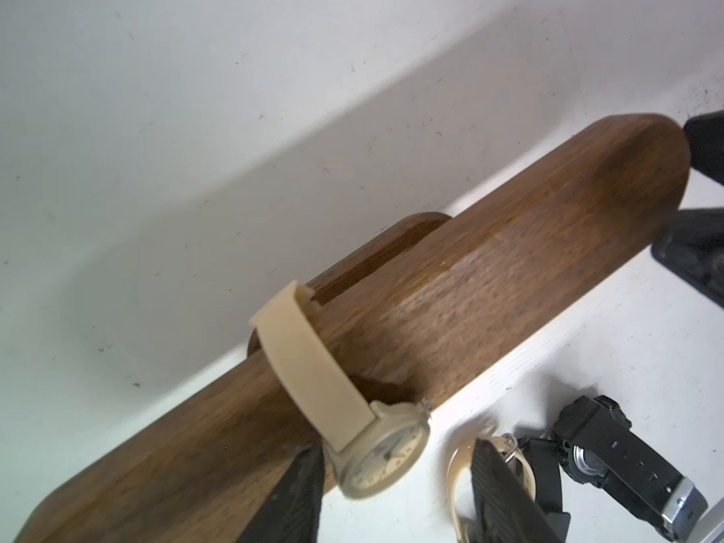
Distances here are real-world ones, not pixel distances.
Going straight from point (74,219) to point (23,339) covers 5.5cm.
In the comparison between point (207,345) and point (499,299), the closer to the camera is point (499,299).
The camera sees point (237,280) at a depth of 17.4cm.
